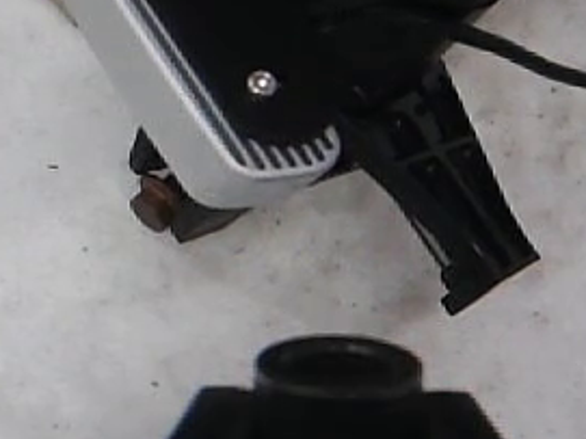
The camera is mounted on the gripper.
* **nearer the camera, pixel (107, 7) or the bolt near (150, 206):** pixel (107, 7)
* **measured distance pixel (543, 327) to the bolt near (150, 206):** 13.1 centimetres
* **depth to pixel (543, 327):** 34.4 centimetres
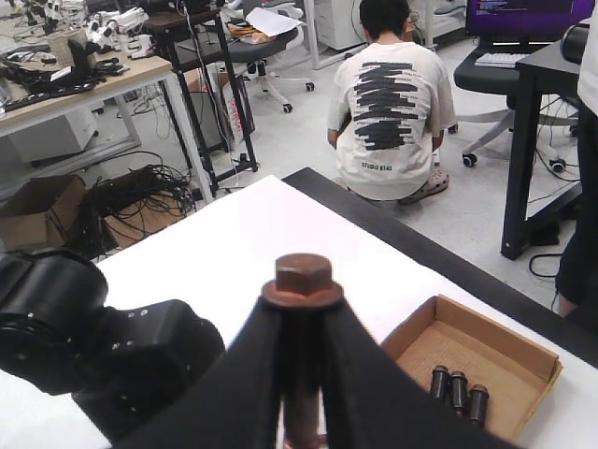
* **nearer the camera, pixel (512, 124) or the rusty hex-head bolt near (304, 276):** the rusty hex-head bolt near (304, 276)
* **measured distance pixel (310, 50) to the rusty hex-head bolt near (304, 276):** 371.9 centimetres
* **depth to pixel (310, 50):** 361.4 centimetres
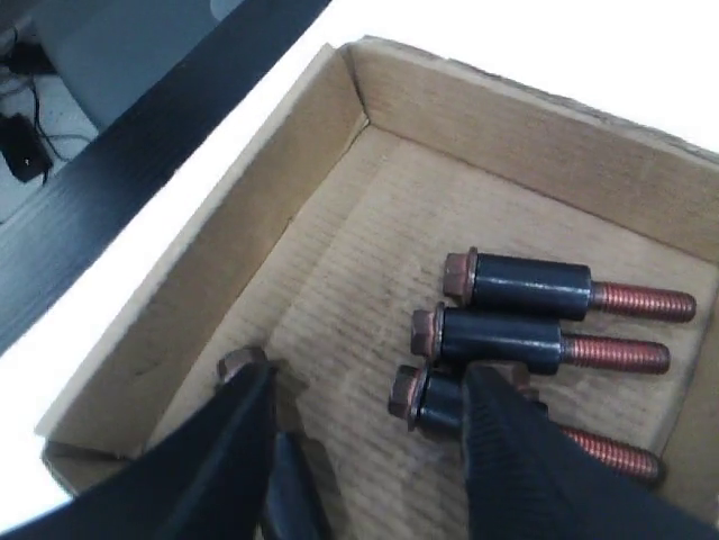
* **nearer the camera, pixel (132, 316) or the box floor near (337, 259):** pixel (132, 316)
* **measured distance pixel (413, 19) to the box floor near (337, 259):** 11.7 centimetres
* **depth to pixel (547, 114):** 17.1 centimetres
